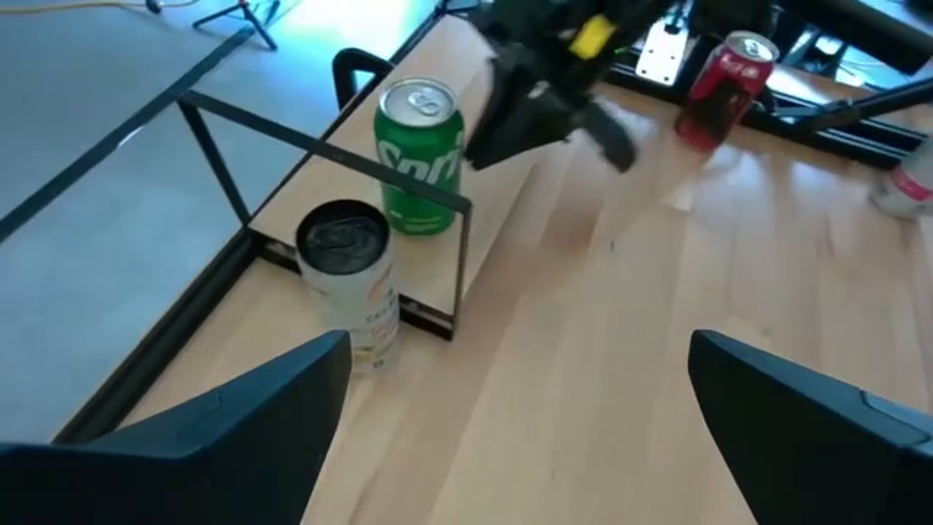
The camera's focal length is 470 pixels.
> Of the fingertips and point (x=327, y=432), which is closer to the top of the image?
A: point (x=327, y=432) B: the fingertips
B
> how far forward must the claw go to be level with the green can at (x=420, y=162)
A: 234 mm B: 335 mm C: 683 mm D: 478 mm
A
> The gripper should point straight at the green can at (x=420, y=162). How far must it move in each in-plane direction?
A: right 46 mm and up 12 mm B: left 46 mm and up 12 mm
B
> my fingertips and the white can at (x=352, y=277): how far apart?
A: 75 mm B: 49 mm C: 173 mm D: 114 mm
C
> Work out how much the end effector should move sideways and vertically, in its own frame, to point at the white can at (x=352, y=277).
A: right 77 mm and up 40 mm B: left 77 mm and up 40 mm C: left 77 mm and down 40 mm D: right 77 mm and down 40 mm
C
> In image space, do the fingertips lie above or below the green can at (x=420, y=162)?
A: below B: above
A
